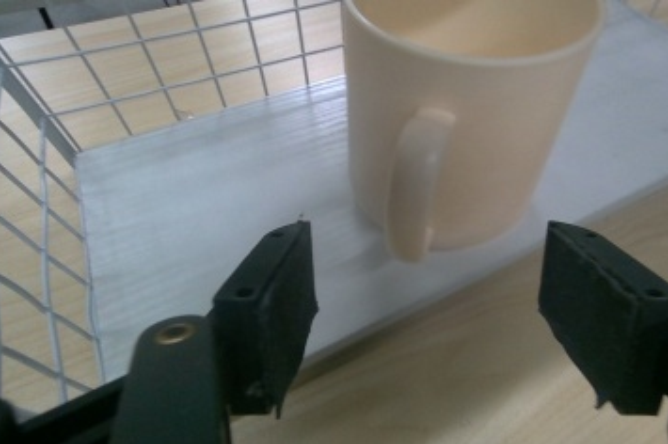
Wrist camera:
Prompt: Suppose the image were accidentally flipped top-to-bottom. On which side of centre would the cream mug then be, right or left?
Response: Right.

Prompt: If you cropped rows off the bottom of the photo one at a time, which of the cream mug or the mug handle would disappear first?
Response: The mug handle.

